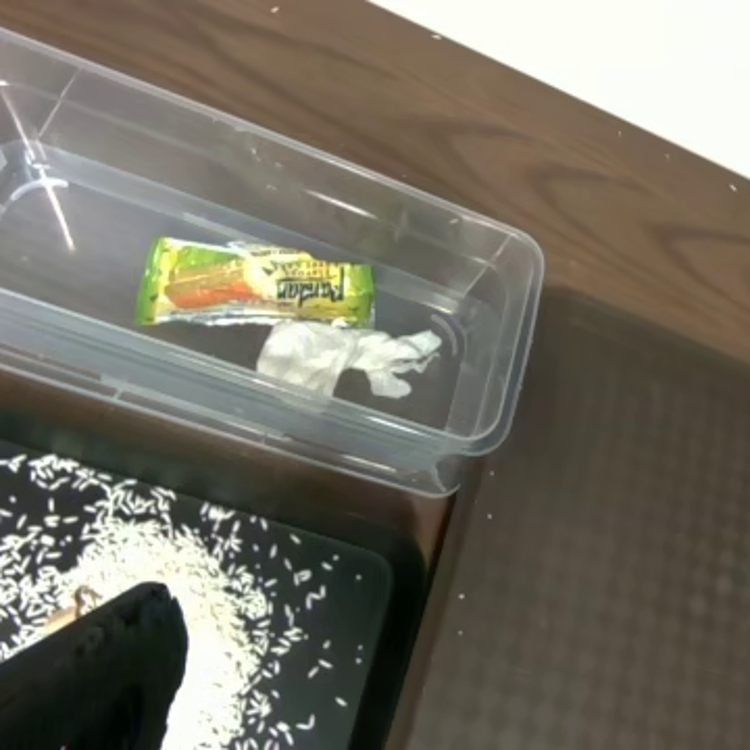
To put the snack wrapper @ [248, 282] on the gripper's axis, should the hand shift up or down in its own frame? Down.
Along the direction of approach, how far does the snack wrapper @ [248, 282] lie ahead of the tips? Approx. 12.7 in.
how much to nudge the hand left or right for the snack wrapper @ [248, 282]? Left by 5.3 in.
